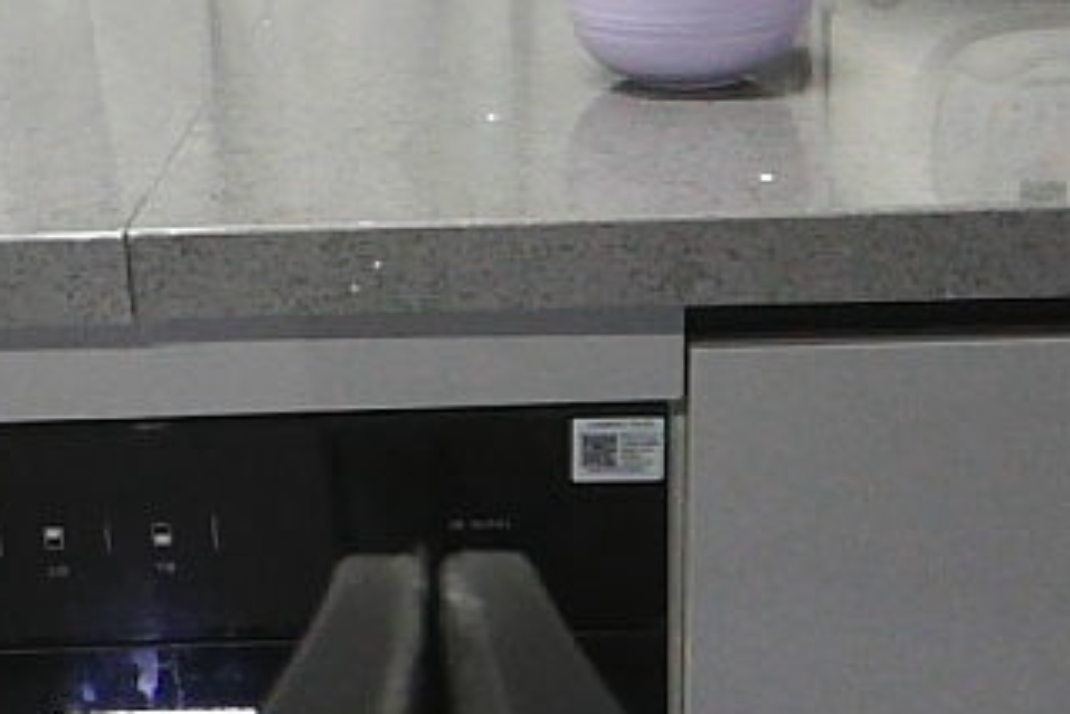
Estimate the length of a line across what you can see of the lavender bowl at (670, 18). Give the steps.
Physical span ≈ 11.5 cm
Edges: (571, 18), (803, 18)
Span in pixels = 803 - 571 = 232 px
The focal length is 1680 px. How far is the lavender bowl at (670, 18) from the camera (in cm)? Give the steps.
Distance from the camera = focal length · physical span / span in pixels = 1680 · 11.5 / 232 = 83.3 cm
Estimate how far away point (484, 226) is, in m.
0.67
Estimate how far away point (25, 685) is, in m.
0.77
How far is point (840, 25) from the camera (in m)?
1.02
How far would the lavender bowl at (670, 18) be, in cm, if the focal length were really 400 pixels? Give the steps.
Distance from the camera = focal length · physical span / span in pixels = 400 · 11.5 / 232 = 19.8 cm
